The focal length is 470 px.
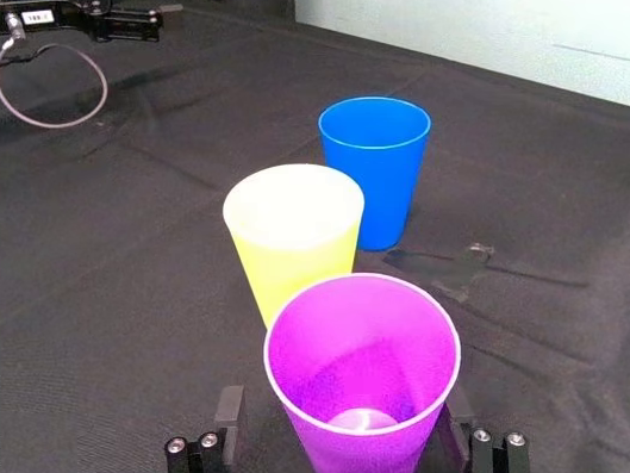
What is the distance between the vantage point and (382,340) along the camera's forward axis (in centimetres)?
18.6

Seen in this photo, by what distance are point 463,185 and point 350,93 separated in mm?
191

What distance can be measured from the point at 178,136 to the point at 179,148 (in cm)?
2.4

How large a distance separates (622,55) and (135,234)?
697 millimetres

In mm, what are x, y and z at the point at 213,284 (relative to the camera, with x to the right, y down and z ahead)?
(-63, 30, 293)

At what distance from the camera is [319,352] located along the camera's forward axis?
18.1 cm

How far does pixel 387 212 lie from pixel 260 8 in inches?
30.12

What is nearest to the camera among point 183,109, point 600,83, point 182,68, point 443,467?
point 443,467

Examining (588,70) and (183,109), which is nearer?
(183,109)

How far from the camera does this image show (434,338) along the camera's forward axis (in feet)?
0.546

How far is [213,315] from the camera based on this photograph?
0.899ft

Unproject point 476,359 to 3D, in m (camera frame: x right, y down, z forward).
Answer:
(0.085, 0.064, 0.244)

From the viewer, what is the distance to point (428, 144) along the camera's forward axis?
412 mm

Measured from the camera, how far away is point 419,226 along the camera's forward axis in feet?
1.074

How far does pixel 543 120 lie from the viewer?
1.432ft

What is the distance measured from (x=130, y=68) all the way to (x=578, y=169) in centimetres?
51.0

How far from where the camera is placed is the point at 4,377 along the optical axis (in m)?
0.246

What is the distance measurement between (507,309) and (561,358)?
0.125ft

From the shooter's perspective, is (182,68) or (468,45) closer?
(182,68)

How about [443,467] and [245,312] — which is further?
[245,312]

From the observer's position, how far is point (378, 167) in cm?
25.7

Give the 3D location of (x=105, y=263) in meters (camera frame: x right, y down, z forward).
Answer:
(-0.140, 0.018, 0.312)

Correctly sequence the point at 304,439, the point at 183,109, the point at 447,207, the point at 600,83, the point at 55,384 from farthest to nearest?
the point at 600,83
the point at 183,109
the point at 447,207
the point at 55,384
the point at 304,439
